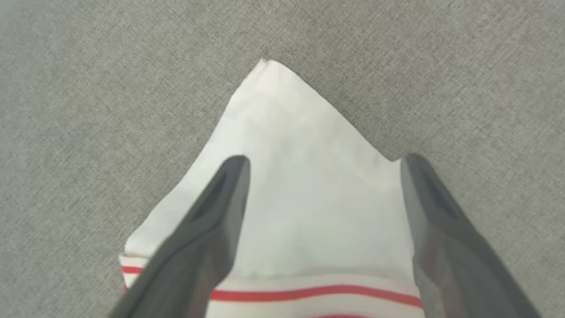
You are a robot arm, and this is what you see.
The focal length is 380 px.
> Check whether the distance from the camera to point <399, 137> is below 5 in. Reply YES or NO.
NO
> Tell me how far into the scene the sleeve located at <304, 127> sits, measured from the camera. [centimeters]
Roughly 19.0 cm.
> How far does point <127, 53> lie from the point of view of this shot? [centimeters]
Maybe 22.8 cm.
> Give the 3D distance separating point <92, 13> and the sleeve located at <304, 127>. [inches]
~6.0 in
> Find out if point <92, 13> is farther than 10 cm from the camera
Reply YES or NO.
YES
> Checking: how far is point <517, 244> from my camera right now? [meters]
Estimated at 0.166 m.
